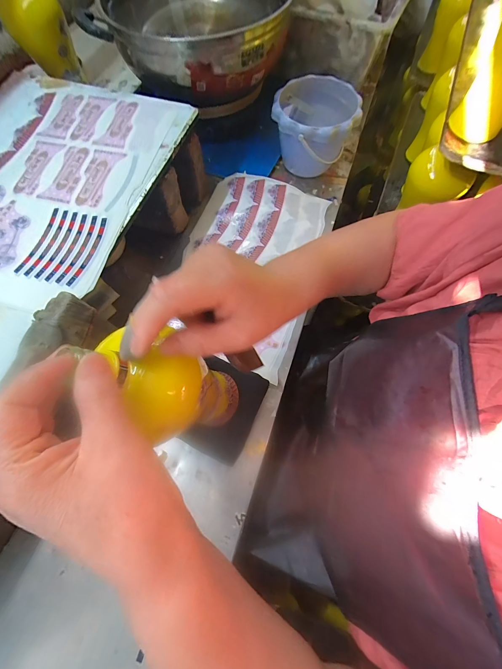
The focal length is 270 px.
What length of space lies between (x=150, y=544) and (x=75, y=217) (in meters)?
0.409

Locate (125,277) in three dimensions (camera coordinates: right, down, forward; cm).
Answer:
(-22.7, -10.4, 48.2)

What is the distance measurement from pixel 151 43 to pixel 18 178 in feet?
0.955

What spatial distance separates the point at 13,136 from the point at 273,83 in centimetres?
54.0

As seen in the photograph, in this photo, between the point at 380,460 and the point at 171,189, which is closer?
the point at 380,460

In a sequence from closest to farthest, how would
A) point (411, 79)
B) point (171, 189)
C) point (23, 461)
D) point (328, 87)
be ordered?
1. point (23, 461)
2. point (171, 189)
3. point (328, 87)
4. point (411, 79)

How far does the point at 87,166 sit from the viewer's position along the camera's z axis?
40.3 centimetres

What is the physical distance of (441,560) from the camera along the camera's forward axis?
16.2 cm

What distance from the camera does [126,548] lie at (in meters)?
0.128

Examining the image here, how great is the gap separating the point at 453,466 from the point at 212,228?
0.508 metres

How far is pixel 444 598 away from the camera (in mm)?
160

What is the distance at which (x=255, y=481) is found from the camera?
376 millimetres

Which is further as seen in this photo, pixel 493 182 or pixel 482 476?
pixel 493 182

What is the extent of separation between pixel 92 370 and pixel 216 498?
29.8 cm

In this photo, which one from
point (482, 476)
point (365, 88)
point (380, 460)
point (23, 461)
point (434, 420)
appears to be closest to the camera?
point (23, 461)

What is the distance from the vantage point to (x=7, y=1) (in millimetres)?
444

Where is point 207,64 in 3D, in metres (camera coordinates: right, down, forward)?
(-0.070, -0.437, 0.430)

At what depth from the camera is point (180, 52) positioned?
41.4 centimetres

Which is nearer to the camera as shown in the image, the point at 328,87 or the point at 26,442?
the point at 26,442

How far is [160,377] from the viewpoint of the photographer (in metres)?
0.216

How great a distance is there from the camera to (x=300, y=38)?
0.593m

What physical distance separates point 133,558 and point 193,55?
62.1 centimetres

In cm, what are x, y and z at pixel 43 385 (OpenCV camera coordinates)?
(-11.7, 2.9, 15.0)
